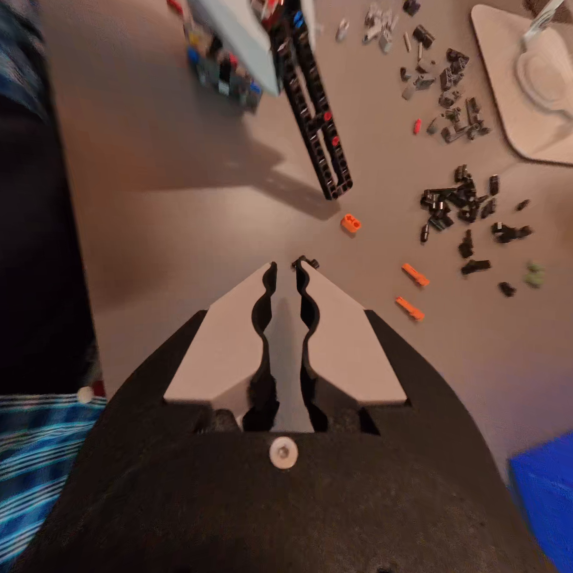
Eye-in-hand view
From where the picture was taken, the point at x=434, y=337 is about 19.9 centimeters away.
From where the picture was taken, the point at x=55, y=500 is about 14.5 centimeters away.
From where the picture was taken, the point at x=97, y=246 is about 15.4 centimeters away.
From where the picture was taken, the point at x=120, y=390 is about 6.5 centimeters away.
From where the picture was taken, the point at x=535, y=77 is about 29.5 centimeters away.
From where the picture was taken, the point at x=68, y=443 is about 15.3 centimeters away.
